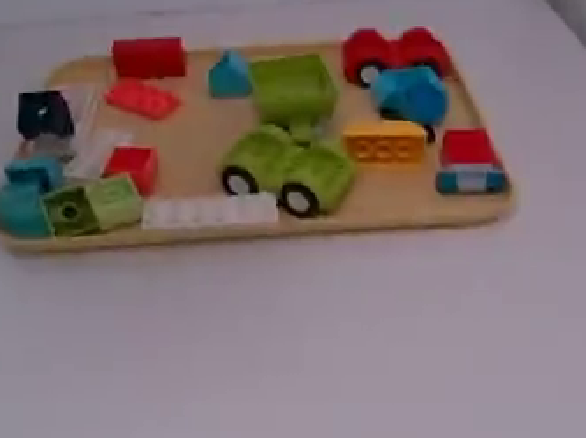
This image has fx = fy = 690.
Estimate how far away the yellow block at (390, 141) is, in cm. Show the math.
True span ≈ 6.2 cm
Edge pixels: (344, 141), (424, 141)
Apparent span = 424 − 344 = 80 px
Depth = focal length × true span ÷ apparent span = 690 × 6.2 ÷ 80 = 53.5 cm
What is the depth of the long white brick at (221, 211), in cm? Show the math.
True span ≈ 9.4 cm
Edge pixels: (142, 216), (276, 209)
Apparent span = √((276 − 142)² + (216 − 209)²) = 134 px
Depth = focal length × true span ÷ apparent span = 690 × 9.4 ÷ 134 = 48.4 cm
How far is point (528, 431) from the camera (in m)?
0.369
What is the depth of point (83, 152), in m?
0.551
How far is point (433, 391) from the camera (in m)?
0.389
